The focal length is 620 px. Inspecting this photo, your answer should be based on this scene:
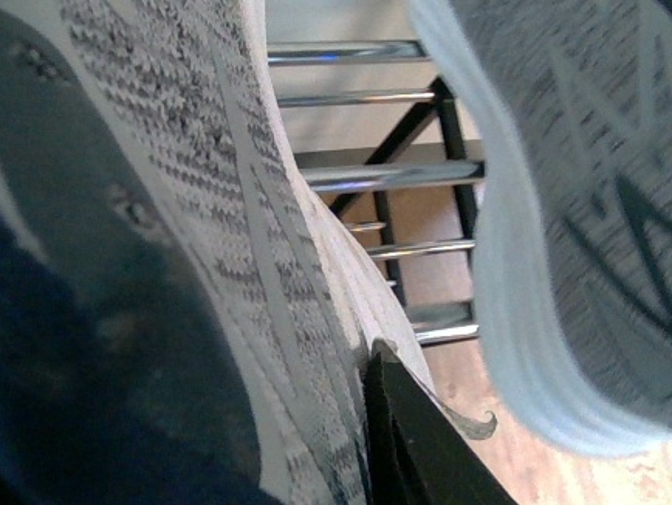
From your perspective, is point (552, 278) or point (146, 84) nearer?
point (146, 84)

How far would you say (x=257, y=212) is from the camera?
0.240 ft

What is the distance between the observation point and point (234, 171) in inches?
2.79

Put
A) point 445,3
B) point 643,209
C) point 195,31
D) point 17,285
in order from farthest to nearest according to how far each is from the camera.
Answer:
point 445,3 > point 643,209 > point 195,31 > point 17,285

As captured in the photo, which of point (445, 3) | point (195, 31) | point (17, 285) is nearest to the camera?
point (17, 285)

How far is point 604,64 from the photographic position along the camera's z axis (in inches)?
6.35

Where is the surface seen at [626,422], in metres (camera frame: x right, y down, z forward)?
(0.082, 0.048, 0.184)

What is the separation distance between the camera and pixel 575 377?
0.623ft

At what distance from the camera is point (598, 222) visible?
166 mm

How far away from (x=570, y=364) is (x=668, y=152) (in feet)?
0.23

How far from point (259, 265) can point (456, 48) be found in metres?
0.17

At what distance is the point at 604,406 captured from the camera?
18.6cm

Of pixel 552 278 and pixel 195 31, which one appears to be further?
pixel 552 278

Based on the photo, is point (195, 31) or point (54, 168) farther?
point (195, 31)

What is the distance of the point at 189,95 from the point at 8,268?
2.9cm

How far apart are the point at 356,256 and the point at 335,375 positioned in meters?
0.04

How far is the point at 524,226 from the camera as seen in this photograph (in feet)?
0.65

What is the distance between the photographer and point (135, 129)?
59mm

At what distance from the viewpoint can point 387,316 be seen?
12.1cm

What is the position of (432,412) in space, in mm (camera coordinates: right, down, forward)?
(12, 20, 80)

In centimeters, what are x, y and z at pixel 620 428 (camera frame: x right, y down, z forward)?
(8.3, 5.1, 18.9)

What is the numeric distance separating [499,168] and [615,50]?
5.7 cm
